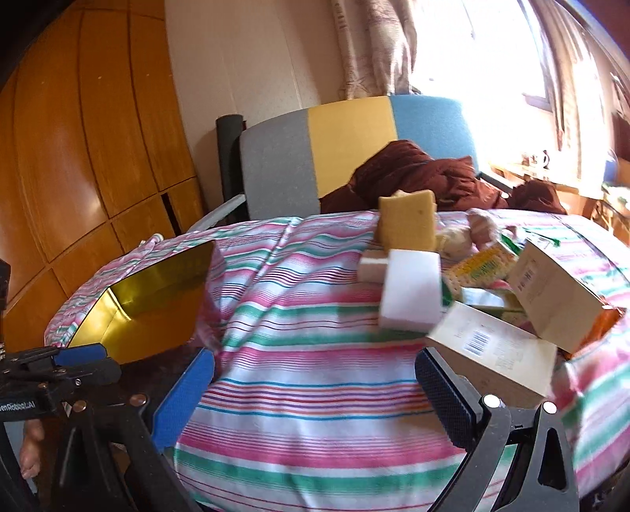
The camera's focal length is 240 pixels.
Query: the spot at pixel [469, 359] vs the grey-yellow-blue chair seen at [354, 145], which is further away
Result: grey-yellow-blue chair seen at [354, 145]
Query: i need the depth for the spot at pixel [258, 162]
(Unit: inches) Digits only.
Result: 41.8
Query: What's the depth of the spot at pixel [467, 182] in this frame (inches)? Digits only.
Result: 16.5
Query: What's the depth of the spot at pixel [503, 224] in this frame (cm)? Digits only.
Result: 37.4
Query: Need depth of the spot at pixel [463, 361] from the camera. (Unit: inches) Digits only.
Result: 5.1
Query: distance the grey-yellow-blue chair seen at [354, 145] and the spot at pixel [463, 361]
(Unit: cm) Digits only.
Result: 100.6
